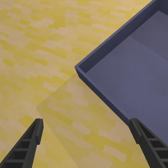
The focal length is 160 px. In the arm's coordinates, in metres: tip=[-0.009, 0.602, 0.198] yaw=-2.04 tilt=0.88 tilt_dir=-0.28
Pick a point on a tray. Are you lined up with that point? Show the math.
Tray: at (144, 71)
Where the gripper would land if lowered vertically: (100, 138)
Offset right in the image ≈ 0.079 m
Offset up in the image ≈ 0.102 m
Image right, in the arm's axes = (cos(yaw), sin(yaw)) = (cos(-2.04), sin(-2.04)) = (-0.452, -0.892)
Image up, in the arm's axes = (-sin(yaw), cos(yaw)) = (0.892, -0.452)
Move = offset right × image right + offset up × image up = 0.079 × (-0.452, -0.892) + 0.102 × (0.892, -0.452) = (0.055, -0.117) m
Target = tip + move = (-0.009, 0.602) + (0.055, -0.117) = (0.046, 0.485) m
Distance to move = √(0.055² + (-0.117)²) = 0.129 m
Lined up (within 0.02 m)? 0.129 ≥ 0.02, so no
